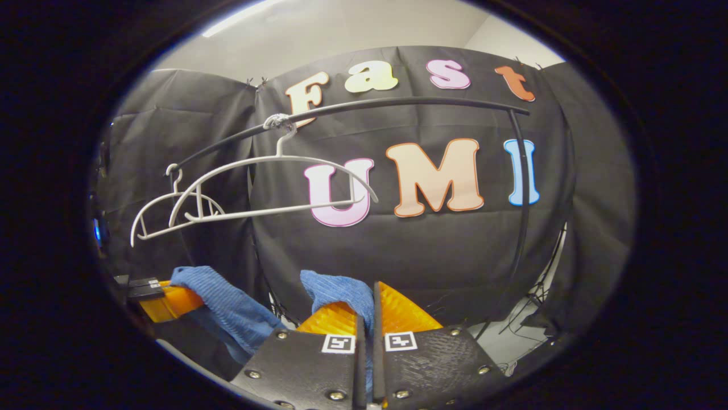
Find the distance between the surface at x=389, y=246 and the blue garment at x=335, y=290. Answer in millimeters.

612

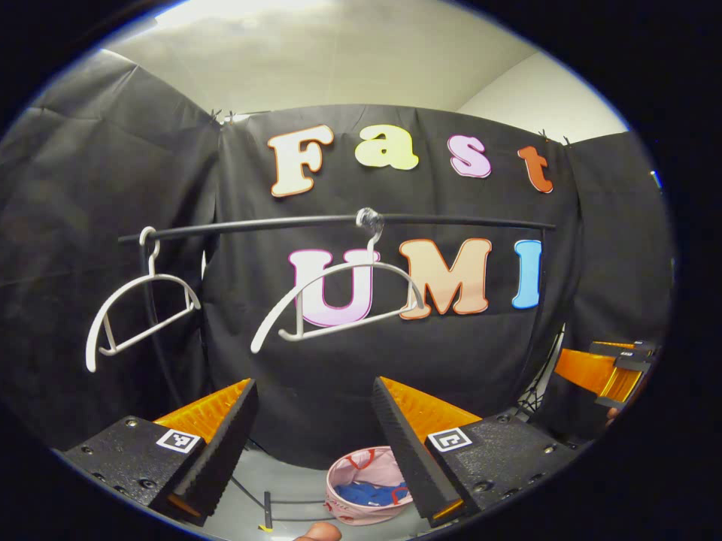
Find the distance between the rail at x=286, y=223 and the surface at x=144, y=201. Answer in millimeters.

453

